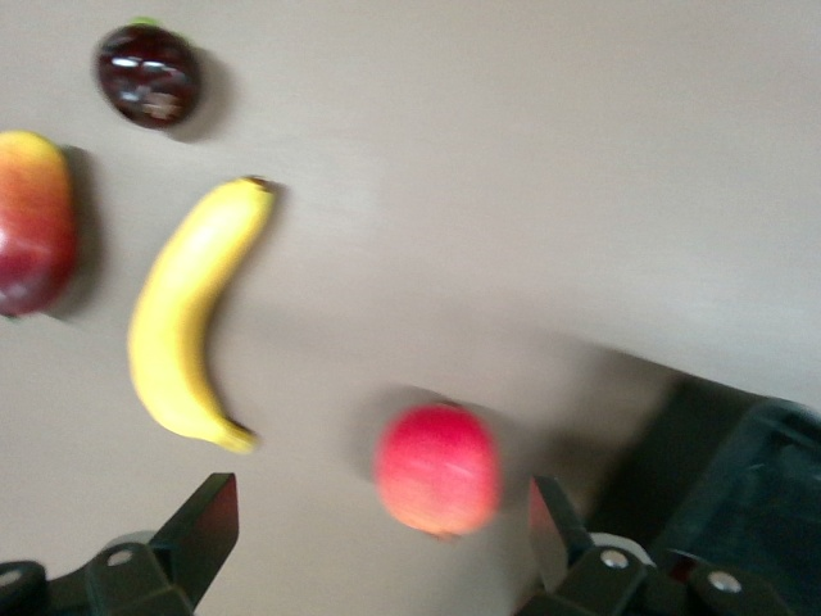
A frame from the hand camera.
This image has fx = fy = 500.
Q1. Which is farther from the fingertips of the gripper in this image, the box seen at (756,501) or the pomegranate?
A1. the box

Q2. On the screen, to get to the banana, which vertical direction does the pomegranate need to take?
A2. up

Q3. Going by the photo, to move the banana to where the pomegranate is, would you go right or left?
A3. right

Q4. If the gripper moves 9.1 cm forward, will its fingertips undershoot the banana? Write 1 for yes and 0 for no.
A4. 1

